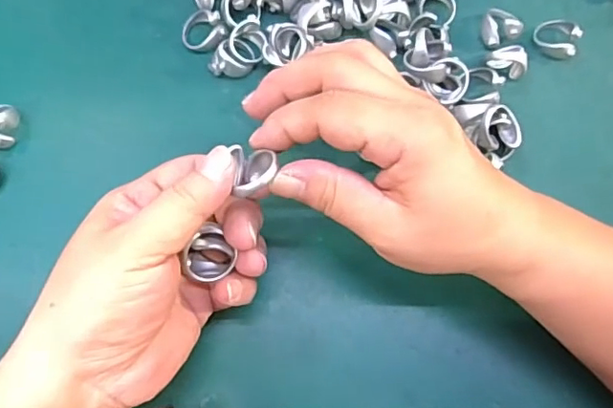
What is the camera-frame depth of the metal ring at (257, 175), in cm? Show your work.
Opposite edges: (254, 150), (254, 199)
Actual size across the line of sight ≈ 2.1 cm
Size in the image = 199 - 150 = 49 px
Focal length ≈ 550 px
Distance from the camera = focal length · actual size / size in the image = 550 · 2.1 / 49 = 23.6 cm
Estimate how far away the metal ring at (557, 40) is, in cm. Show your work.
Opposite edges: (532, 34), (583, 34)
Actual size across the line of sight ≈ 3.1 cm
Size in the image = 583 - 532 = 51 px
Distance from the camera = focal length · actual size / size in the image = 550 · 3.1 / 51 = 33.4 cm
